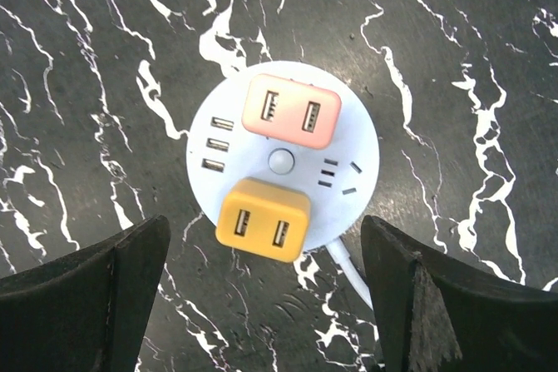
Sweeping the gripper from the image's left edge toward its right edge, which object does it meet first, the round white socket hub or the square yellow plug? The square yellow plug.
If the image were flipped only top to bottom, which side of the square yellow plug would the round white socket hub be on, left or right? Right.
